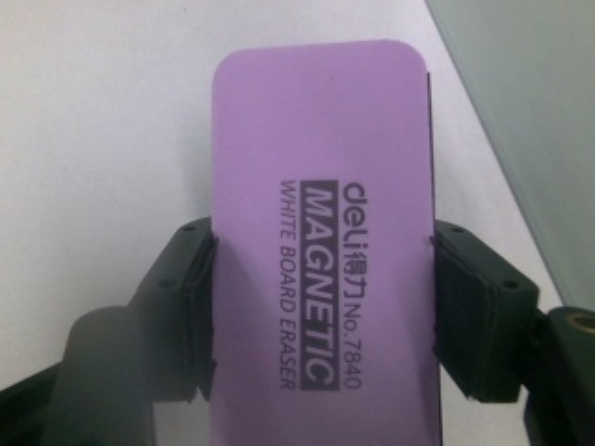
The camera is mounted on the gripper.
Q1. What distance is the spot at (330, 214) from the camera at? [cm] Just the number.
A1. 7.9

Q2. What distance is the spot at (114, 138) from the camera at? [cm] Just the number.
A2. 14.0

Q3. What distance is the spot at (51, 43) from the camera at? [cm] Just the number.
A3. 15.0

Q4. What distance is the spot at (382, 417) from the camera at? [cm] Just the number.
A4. 7.7

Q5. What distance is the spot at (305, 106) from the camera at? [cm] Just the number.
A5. 8.2

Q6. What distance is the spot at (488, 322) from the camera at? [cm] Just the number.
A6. 6.6

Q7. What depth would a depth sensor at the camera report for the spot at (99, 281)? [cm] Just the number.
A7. 12.5

